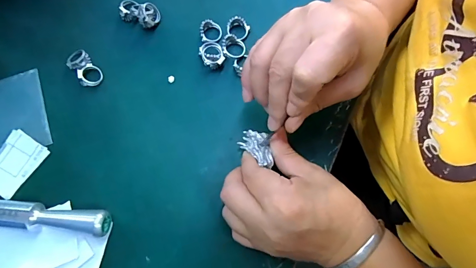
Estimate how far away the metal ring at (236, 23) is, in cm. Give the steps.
Endpoints: (228, 21), (249, 33)
Real size ≈ 2.3 cm
Size in the image = √((249 - 228)² + (33 - 21)²) = 24 px
Focal length ≈ 320 px
Distance from the camera = focal length · real size / size in the image = 320 · 2.3 / 24 = 30.7 cm
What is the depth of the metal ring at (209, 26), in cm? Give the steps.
Endpoints: (210, 19), (210, 42)
Real size ≈ 2.3 cm
Size in the image = 42 - 19 = 23 px
Distance from the camera = focal length · real size / size in the image = 320 · 2.3 / 23 = 32.0 cm
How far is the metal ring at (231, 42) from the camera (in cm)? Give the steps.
Endpoints: (221, 47), (245, 47)
Real size ≈ 2.3 cm
Size in the image = 245 - 221 = 24 px
Distance from the camera = focal length · real size / size in the image = 320 · 2.3 / 24 = 30.7 cm
